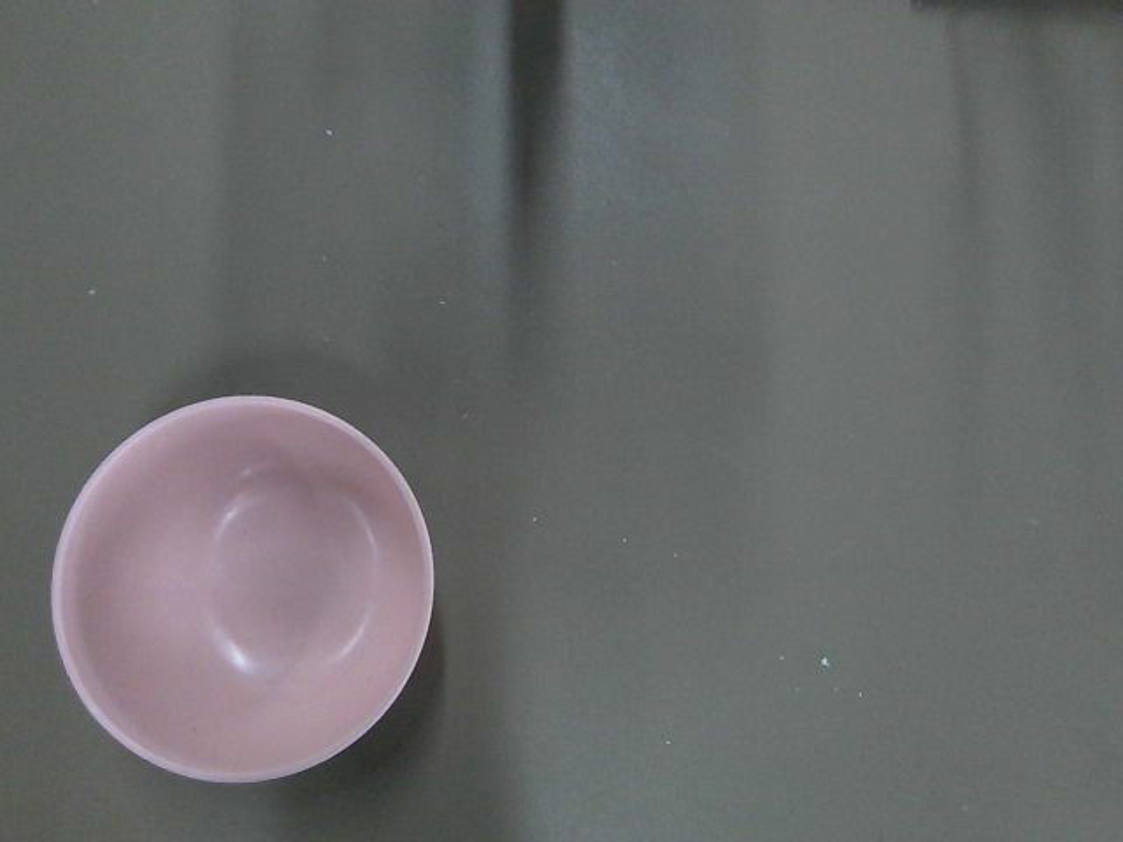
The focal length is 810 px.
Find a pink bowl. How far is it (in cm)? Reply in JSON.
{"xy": [243, 583], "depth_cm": 33.8}
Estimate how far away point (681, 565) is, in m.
0.34
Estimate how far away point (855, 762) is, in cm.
33.6
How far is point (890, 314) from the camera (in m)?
0.35
